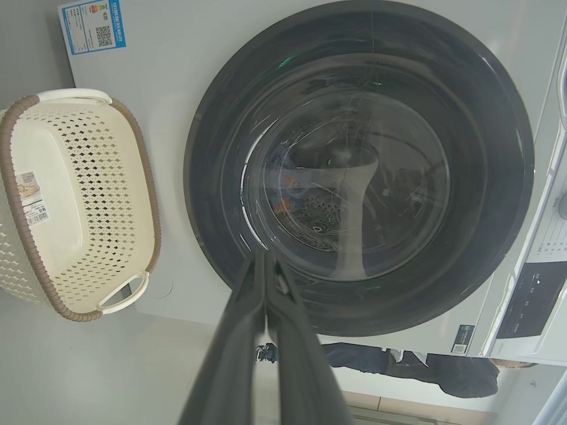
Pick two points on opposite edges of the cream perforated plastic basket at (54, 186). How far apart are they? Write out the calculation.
Physical size ~ 26.1 cm
Edges: (25, 97), (98, 316)
Size in the image = sqrt((98 - 25)**2 + (316 - 97)**2) = 231 px
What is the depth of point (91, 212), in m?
0.482
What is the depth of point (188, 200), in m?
0.434
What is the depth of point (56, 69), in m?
0.423
